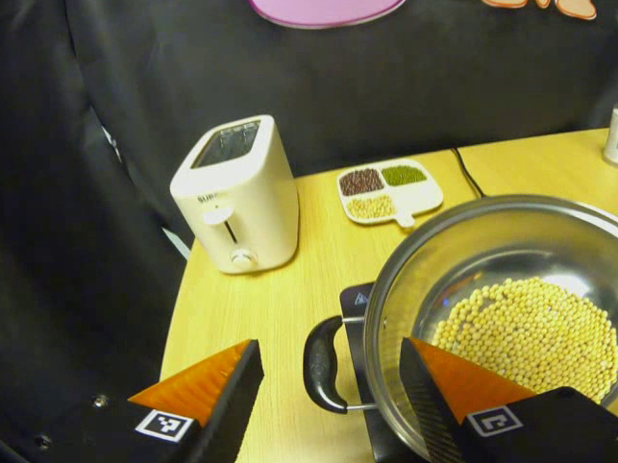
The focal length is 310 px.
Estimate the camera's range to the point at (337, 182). 51.5 centimeters
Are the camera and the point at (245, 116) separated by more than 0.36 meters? Yes
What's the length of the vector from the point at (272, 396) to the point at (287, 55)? 53.8 centimeters
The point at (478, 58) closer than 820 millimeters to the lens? Yes
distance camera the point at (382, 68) 43.6 centimeters
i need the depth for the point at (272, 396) 27.9 centimeters
